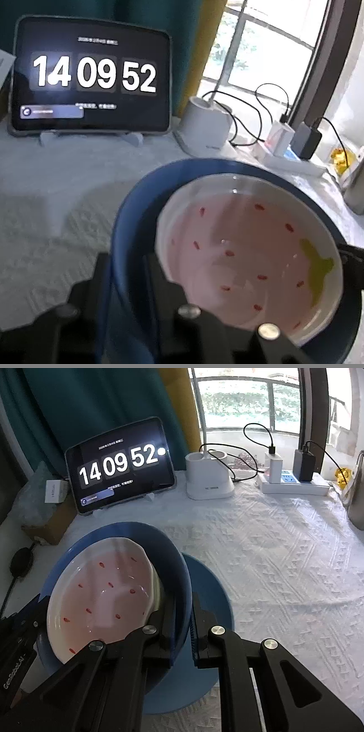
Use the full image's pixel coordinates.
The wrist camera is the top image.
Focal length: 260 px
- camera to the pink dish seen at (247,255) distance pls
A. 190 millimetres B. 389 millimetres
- A. 190 millimetres
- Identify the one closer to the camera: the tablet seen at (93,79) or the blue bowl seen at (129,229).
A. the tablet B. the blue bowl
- B. the blue bowl
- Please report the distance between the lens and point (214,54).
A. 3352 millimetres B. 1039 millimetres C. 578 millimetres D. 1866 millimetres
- D. 1866 millimetres
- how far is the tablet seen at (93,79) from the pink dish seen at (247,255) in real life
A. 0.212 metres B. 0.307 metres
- B. 0.307 metres
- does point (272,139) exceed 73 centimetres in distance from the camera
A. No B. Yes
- A. No
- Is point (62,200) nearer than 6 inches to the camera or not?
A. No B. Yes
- A. No
